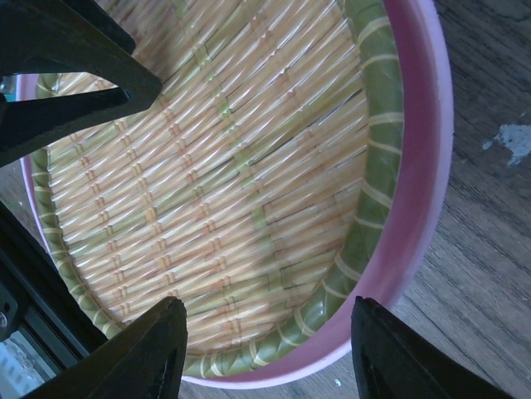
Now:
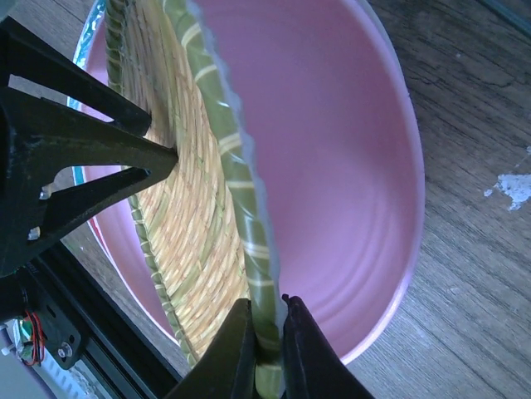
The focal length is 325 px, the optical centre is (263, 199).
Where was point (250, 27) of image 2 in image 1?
out of view
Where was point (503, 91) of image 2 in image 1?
[518, 26]
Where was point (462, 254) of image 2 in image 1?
[452, 214]
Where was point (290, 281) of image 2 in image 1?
hidden
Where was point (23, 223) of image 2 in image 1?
moved
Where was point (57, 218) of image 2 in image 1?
moved
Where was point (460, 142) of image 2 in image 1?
[462, 86]
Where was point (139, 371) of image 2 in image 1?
[86, 343]
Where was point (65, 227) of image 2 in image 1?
moved
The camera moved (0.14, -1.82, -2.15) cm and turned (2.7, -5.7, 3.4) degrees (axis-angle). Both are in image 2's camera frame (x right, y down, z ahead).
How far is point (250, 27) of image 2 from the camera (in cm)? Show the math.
In image 1: out of view, so can't triangulate
Estimated depth ≈ 16.6 cm
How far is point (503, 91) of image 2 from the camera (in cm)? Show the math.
In image 1: (518, 26)
Lens distortion: small
Without the rotation = (518, 26) rotated by (-2.7, 5.7, -3.4) degrees = (556, 15)
Shift in y = 15 − 91 = -76 px
Pixels from centre = 15 − 199 = -184 px
Depth = (focal length × move down − pixels from centre × move ahead) ÷ shift = (325 × (-1.82) − (-184) × (-2.15)) ÷ (-76) = (-591.5 − 395.6) ÷ (-76) = -987.1 ÷ (-76) = 13.0 cm
